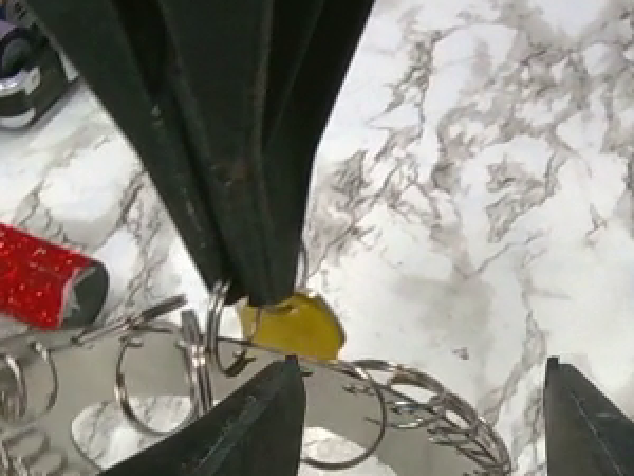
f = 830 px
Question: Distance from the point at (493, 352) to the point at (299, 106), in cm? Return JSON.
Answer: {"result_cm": 28.9}

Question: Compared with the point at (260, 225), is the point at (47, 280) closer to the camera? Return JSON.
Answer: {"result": false}

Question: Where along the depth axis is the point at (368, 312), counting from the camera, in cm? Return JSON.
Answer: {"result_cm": 42.7}

